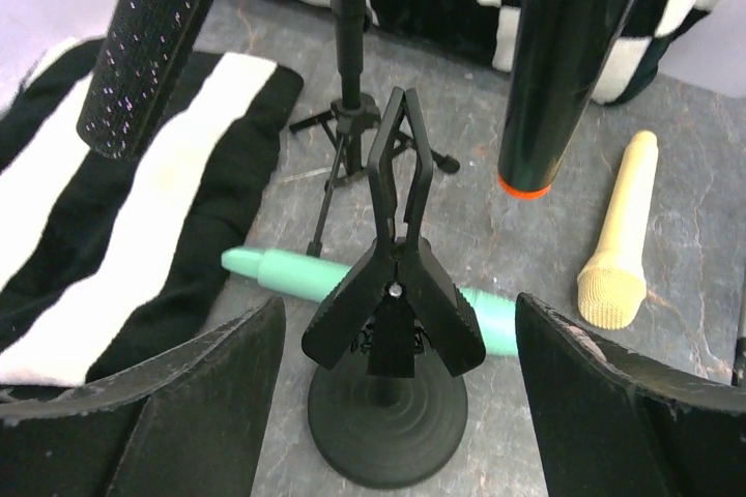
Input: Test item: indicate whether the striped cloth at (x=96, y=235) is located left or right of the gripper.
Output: To grasp the striped cloth at (x=96, y=235), the jaws have to slide left.
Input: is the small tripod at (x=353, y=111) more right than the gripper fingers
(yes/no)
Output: No.
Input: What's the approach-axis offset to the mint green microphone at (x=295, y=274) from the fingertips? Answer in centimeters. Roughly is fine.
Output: The forward distance from the fingertips along the tool axis to the mint green microphone at (x=295, y=274) is 12 centimetres.
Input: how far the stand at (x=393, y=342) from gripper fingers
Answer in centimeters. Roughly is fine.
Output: Right now, the stand at (x=393, y=342) is 2 centimetres from the gripper tips.
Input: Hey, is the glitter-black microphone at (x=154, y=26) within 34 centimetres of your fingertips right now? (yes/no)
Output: Yes.
